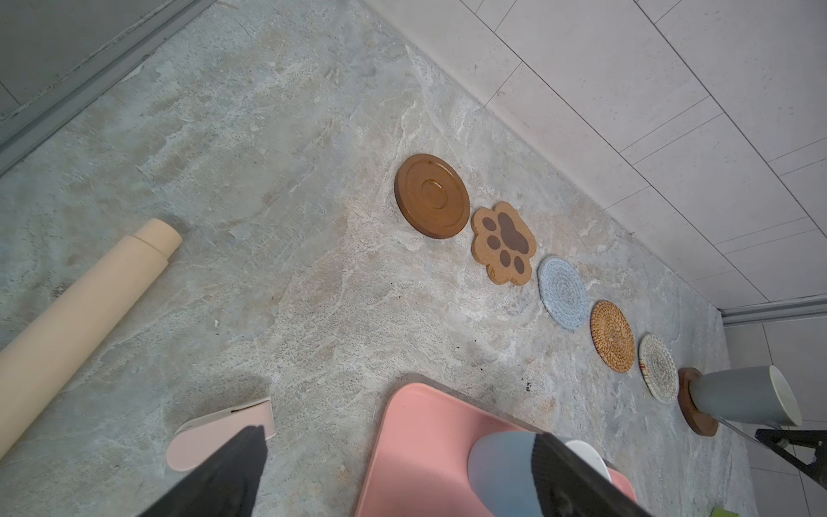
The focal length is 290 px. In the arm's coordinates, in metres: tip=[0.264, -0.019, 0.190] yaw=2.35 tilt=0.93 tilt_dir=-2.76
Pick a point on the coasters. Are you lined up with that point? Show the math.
Coasters: pixel (561, 291)
Spot straight below the gripper: (305, 405)
Error right in the picture ≈ 0.360 m
Error up in the picture ≈ 0.140 m
Picture right, in the arm's axes = (cos(yaw), sin(yaw)) = (cos(2.35), sin(2.35)) = (-0.703, 0.711)
Picture up, in the arm's axes = (-sin(yaw), cos(yaw)) = (-0.711, -0.703)
Move = error right * picture right + error up * picture up = 0.360 * (-0.703, 0.711) + 0.140 * (-0.711, -0.703) = (-0.353, 0.158) m
Target = tip + move = (0.264, -0.019) + (-0.353, 0.158) = (-0.089, 0.139) m
Length of the move = sqrt((-0.353)^2 + 0.158^2) = 0.387 m
Lined up (within 0.02 m)? 0.387 >= 0.02, so no
